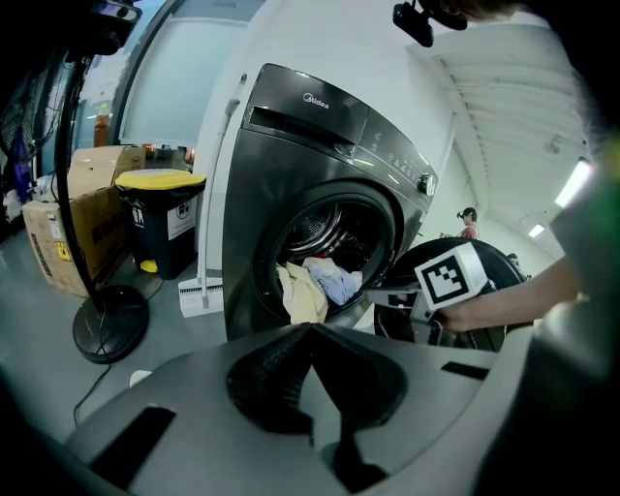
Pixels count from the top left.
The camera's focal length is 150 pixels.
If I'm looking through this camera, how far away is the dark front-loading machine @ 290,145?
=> 8.2 in
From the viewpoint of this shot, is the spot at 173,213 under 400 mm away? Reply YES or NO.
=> NO
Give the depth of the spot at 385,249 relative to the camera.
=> 18.2 in
